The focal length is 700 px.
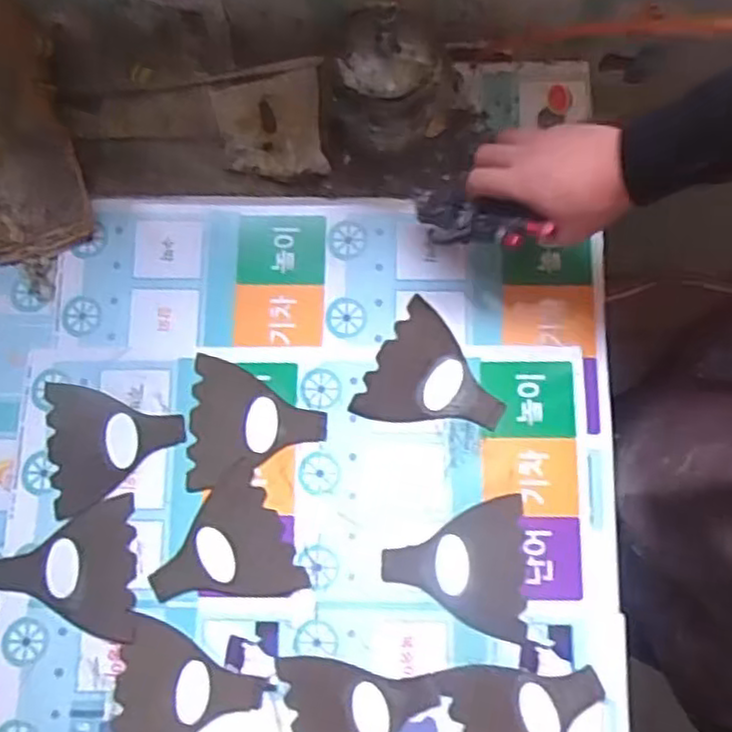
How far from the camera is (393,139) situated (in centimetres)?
61.0

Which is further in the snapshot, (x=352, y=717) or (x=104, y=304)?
(x=104, y=304)

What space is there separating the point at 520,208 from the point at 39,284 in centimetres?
44.8

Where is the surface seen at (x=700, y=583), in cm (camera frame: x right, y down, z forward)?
(26.1, 17.0, 55.0)

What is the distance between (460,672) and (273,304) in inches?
14.33

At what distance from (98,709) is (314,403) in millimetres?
317

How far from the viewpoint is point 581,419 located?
62.7cm

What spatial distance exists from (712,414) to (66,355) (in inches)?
21.63

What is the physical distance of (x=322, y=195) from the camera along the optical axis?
0.670 m

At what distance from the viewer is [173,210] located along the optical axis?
0.674m

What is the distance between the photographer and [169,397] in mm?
644

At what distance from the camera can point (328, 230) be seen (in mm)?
670

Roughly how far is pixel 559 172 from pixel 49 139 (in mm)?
452

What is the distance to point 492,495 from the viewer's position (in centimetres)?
62.0

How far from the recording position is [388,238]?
0.666m

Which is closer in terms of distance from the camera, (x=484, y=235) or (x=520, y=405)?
(x=484, y=235)

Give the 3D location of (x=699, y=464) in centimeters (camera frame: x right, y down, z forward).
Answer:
(22.7, 6.7, 48.1)

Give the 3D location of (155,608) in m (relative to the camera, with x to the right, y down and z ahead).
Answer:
(-0.183, 0.211, 0.613)

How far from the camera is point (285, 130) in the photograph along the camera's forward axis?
0.673 m

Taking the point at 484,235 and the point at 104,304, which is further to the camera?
the point at 104,304

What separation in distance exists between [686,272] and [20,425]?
1.101 m
